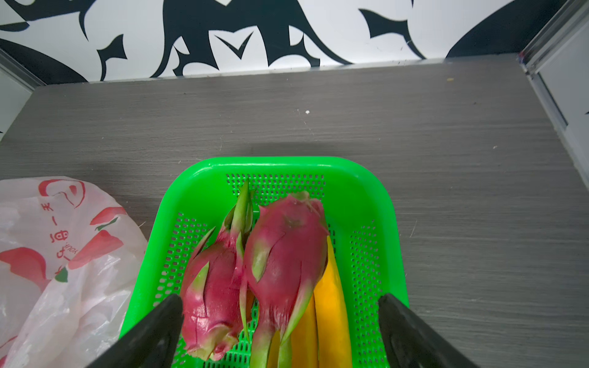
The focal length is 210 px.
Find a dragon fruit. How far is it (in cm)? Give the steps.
Location: (285, 258)
Edge pixels: (245, 275), (316, 283)
Apparent span = √((316 − 245)² + (283 − 275)²) = 71 px
Physical span ≈ 6.6 cm
Distance from the camera = focal length × physical span / apparent span = 210 × 6.6 / 71 = 19.5 cm
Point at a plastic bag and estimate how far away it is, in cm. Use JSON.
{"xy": [60, 276], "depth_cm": 20.6}
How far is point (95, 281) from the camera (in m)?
0.207
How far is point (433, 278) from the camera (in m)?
0.270
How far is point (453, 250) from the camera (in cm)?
28.0
